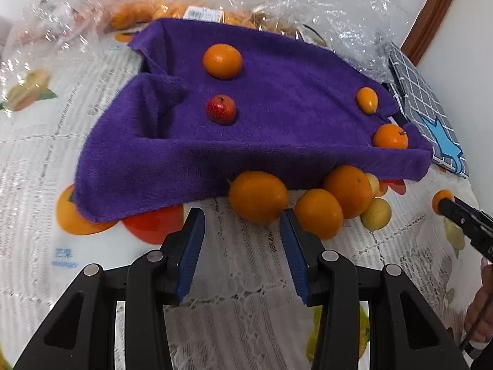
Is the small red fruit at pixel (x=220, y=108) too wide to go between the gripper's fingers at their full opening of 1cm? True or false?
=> true
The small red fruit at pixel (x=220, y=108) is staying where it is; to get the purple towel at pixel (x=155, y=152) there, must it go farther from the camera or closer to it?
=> farther
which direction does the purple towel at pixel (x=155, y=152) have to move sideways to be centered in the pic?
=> right
